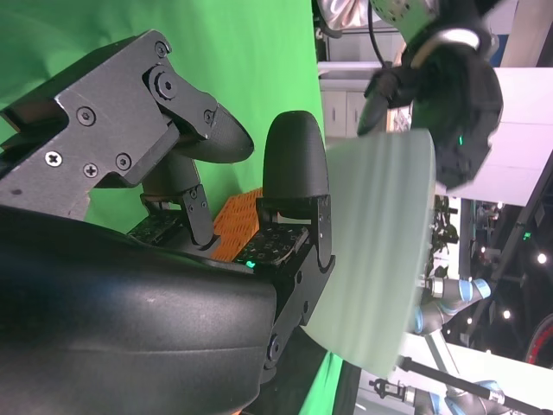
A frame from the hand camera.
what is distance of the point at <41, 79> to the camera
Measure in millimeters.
235 mm

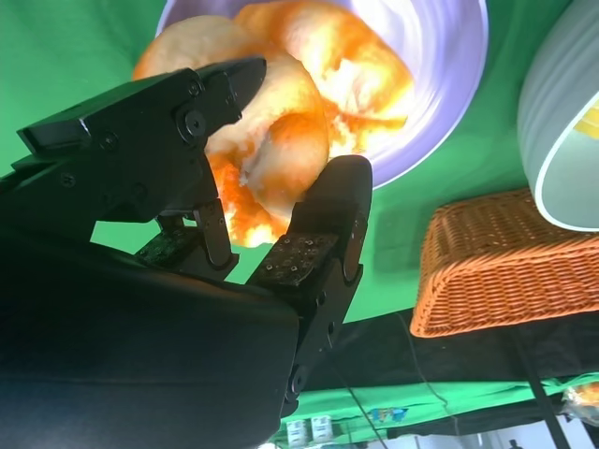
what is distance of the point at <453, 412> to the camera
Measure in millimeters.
965 mm

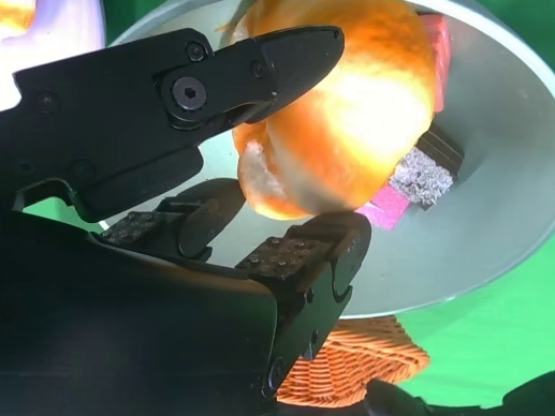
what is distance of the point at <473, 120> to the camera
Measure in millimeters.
210 mm

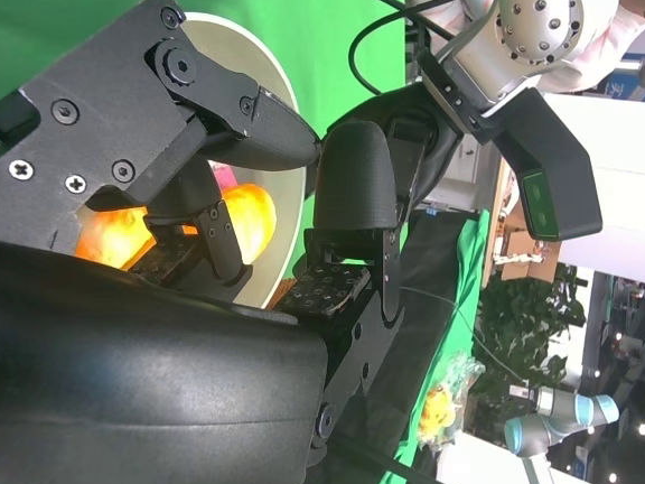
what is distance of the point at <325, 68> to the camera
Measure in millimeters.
510 mm

